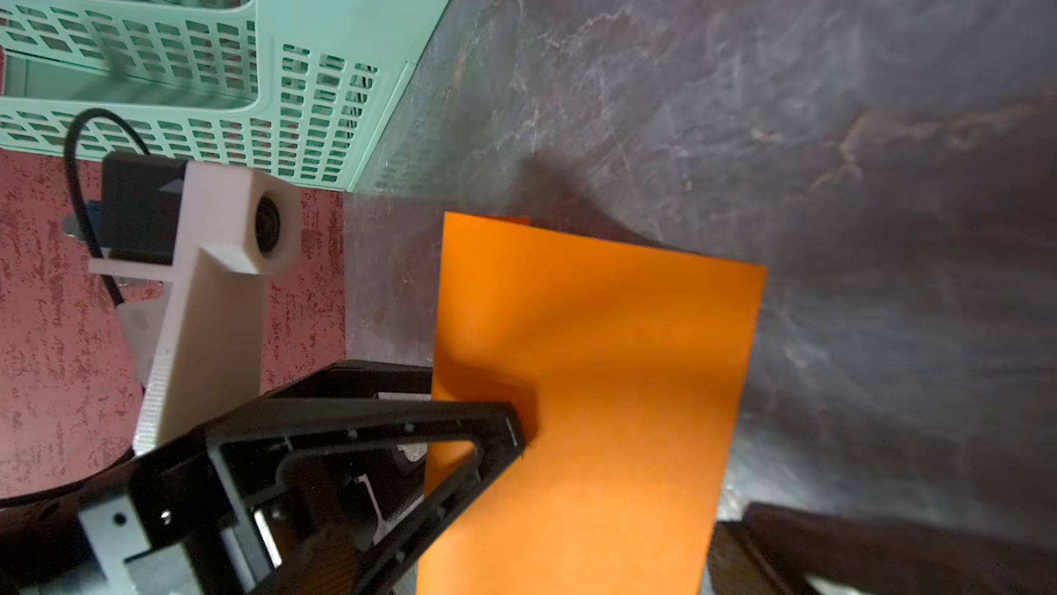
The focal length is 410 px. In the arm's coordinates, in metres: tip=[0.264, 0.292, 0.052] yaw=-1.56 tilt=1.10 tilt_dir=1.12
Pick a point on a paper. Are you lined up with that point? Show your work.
Paper: pixel (602, 334)
Spot straight below the gripper: (634, 512)
Offset right in the picture ≈ -0.010 m
Offset up in the picture ≈ 0.044 m
Picture right, in the arm's axes = (cos(yaw), sin(yaw)) = (cos(-1.56), sin(-1.56)) = (0.011, -1.000)
Picture up, in the arm's axes = (-sin(yaw), cos(yaw)) = (1.000, 0.011)
Move = offset right × picture right + offset up × picture up = -0.010 × (0.011, -1.000) + 0.044 × (1.000, 0.011) = (0.044, 0.010) m
New position = tip + move = (0.264, 0.292) + (0.044, 0.010) = (0.308, 0.302) m
Length of the move = √(0.044² + 0.010²) = 0.045 m
Lined up (within 0.02 m)? 0.045 ≥ 0.02, so no
